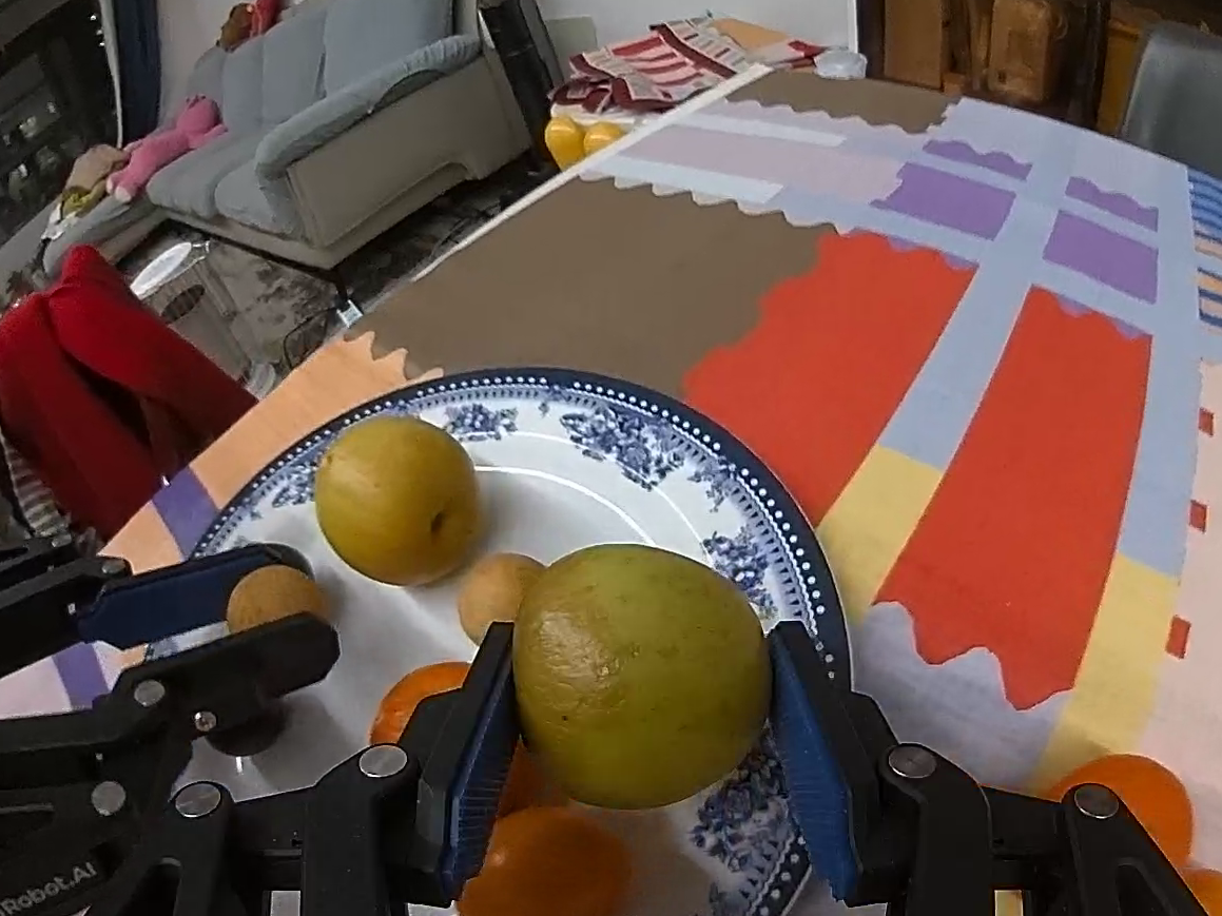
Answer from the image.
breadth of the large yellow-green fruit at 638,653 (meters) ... 0.04
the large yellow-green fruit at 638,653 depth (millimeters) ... 97
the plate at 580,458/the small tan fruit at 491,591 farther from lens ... plate
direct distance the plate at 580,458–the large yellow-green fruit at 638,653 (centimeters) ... 11
